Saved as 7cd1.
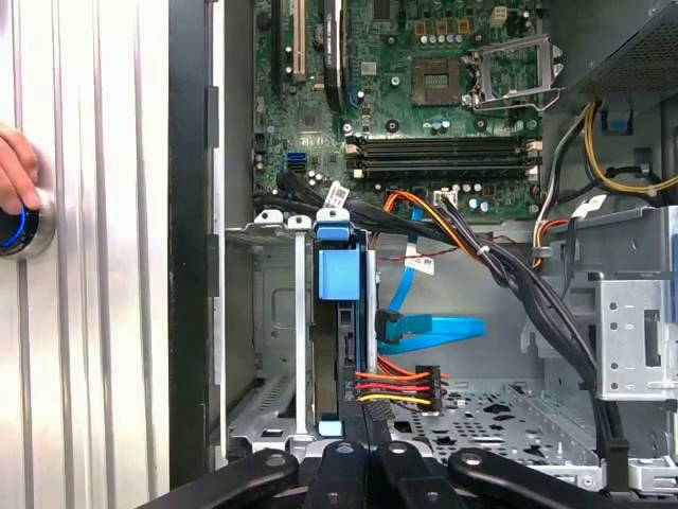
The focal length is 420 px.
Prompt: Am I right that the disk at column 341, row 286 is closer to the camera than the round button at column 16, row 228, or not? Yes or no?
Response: Yes

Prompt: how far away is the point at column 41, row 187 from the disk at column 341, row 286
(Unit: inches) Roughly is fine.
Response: 14

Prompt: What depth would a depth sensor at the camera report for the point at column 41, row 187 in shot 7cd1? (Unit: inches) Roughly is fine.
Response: 16

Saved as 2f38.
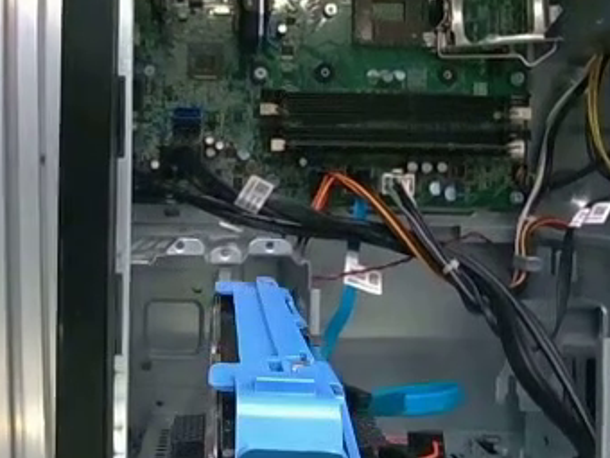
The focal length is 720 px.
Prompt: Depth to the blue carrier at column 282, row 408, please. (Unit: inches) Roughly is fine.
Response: 5

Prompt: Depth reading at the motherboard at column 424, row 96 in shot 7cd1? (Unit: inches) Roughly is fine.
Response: 14

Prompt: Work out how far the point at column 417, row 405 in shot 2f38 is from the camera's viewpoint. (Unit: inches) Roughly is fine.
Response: 11

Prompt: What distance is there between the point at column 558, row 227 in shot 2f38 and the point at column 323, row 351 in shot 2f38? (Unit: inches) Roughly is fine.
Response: 6

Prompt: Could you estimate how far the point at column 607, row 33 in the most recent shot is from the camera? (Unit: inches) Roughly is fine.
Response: 15

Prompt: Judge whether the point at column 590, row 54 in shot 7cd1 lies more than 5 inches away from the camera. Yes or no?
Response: Yes

